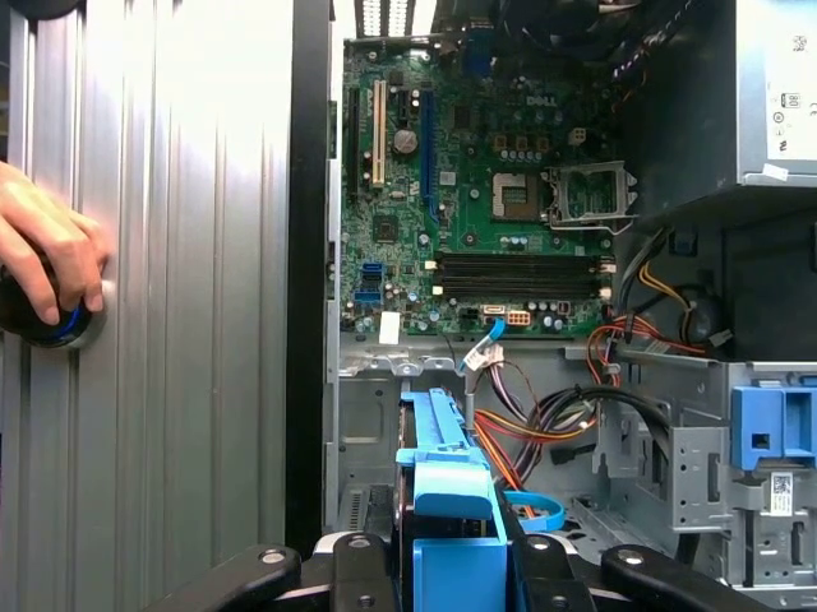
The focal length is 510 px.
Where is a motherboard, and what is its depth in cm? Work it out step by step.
Pixel: (487, 185)
Endpoints: (483, 328), (490, 65)
Apparent size = √((490 − 483)² + (328 − 65)²) = 263 px
Actual size ≈ 22.4 cm
Distance from the camera = focal length × actual size / apparent size = 510 × 22.4 / 263 = 43.4 cm
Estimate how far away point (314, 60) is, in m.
0.264
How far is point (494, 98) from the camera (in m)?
0.428
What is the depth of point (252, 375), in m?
0.432
